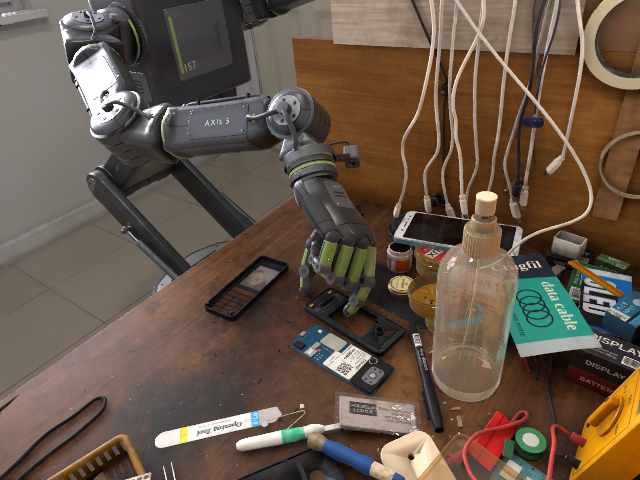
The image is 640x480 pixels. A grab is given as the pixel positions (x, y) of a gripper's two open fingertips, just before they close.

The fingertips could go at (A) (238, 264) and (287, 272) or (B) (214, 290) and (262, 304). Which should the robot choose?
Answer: B

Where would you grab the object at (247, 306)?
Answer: [[228, 280], [271, 295]]

